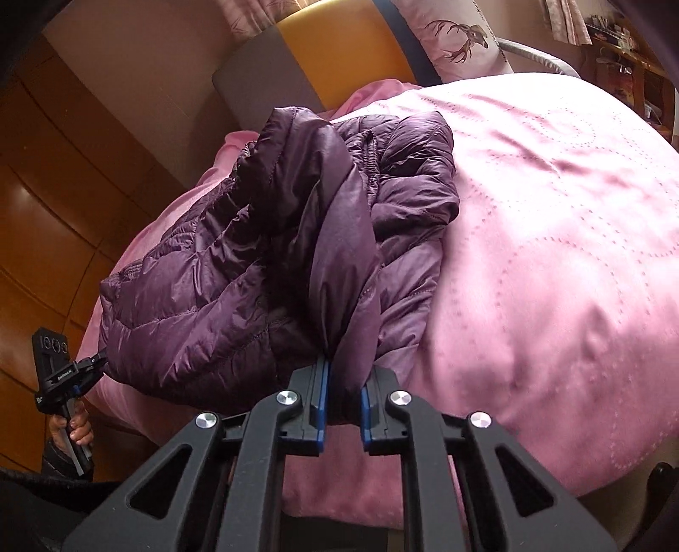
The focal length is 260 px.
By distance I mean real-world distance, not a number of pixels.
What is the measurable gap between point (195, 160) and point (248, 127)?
66.7cm

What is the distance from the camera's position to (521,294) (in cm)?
14.1

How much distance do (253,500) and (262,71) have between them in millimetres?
1194

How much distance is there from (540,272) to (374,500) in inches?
7.59

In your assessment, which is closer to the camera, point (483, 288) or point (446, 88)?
point (483, 288)

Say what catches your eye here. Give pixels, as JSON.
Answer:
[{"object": "jacket", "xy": [212, 276]}]

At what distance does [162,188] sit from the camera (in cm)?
134.7

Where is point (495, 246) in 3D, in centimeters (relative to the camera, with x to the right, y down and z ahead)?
(11.8, -2.8, 17.0)

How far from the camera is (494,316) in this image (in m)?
0.144

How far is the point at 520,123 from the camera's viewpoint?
0.223m

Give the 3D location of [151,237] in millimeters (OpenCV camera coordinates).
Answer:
(-590, -147, 665)

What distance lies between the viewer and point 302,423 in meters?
0.072

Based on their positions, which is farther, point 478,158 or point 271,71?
point 271,71

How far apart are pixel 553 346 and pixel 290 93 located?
44.06 inches

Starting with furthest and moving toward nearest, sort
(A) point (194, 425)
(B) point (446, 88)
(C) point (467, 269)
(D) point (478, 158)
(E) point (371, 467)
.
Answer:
(B) point (446, 88), (D) point (478, 158), (C) point (467, 269), (E) point (371, 467), (A) point (194, 425)

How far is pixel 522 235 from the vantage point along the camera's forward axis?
6.40 inches

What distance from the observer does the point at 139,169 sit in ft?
3.810

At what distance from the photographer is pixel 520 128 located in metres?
0.220
